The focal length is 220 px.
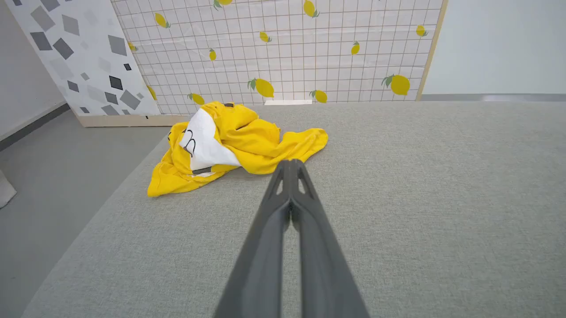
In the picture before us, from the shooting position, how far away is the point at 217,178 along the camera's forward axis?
0.30 metres

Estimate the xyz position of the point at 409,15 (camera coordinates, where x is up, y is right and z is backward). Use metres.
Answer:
(0.483, 0.450, -0.748)

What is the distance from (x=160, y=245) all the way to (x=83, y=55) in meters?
1.18

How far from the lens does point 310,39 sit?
32.56 inches

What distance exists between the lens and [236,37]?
2.781 ft

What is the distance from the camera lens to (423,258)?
199mm

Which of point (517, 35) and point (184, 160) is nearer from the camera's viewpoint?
point (184, 160)

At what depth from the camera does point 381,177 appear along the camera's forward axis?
0.28 meters

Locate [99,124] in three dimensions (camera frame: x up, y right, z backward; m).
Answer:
(0.150, -1.051, -1.193)

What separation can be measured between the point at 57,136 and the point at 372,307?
174.8 cm

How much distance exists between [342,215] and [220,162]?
6.30 inches

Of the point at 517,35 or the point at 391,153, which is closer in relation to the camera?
the point at 391,153

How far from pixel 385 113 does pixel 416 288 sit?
30.6cm

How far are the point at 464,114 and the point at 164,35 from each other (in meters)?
1.03

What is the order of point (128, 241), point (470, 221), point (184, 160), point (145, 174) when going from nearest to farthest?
point (470, 221), point (128, 241), point (184, 160), point (145, 174)

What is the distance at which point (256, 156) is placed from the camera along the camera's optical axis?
276 millimetres

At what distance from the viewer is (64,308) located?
0.658 ft

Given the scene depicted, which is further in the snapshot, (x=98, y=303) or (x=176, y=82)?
(x=176, y=82)

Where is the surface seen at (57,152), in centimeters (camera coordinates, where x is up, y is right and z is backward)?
(-0.7, -118.2, -107.0)

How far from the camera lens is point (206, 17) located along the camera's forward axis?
0.81m

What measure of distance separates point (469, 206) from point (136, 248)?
37.7 cm

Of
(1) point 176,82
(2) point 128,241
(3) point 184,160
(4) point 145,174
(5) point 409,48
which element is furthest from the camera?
(1) point 176,82

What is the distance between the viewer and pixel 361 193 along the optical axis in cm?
25.8
